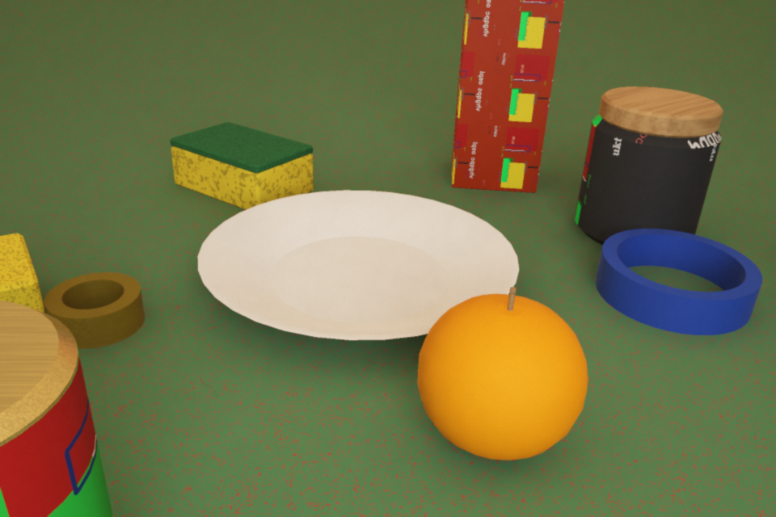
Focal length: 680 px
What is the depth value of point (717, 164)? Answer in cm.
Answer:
approx. 66.6 cm
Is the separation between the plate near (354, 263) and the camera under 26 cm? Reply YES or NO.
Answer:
NO
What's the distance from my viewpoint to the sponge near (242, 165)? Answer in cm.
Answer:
approx. 51.0 cm
